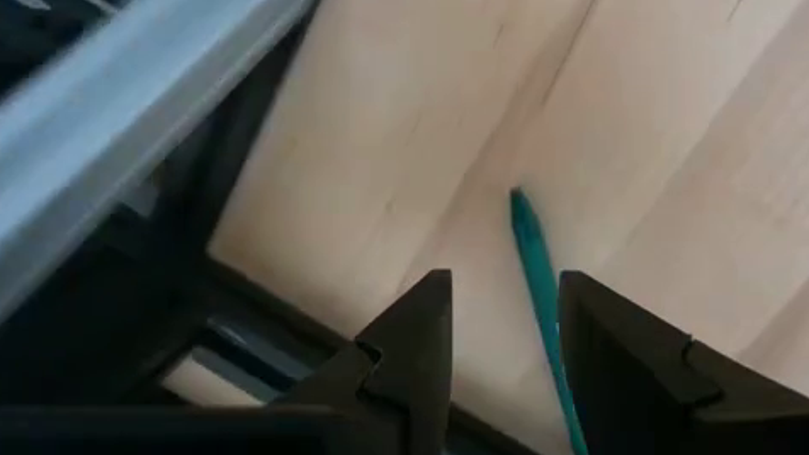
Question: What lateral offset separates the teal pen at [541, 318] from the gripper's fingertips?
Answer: 0.5 inches to the right.

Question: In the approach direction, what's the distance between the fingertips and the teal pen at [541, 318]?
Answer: Roughly 1.4 inches.

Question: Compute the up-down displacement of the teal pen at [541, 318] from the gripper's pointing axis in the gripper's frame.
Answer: 1.2 inches down.

